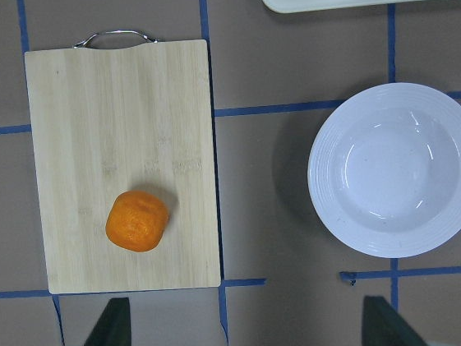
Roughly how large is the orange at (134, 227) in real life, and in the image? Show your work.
Physical size: about 7.2 cm
Opposite edges: (125, 248), (149, 193)
Apparent size = sqrt((149 - 125)^2 + (248 - 193)^2) = 60 px
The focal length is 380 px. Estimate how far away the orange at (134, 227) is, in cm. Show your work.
Depth = focal length * physical size / apparent size = 380 * 7.2 / 60 = 45.6 cm
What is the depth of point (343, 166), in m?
0.499
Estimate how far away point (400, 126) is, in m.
0.489
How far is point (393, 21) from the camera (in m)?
0.488
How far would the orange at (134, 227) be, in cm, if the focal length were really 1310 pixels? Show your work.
Depth = focal length * physical size / apparent size = 1310 * 7.2 / 60 = 157.2 cm
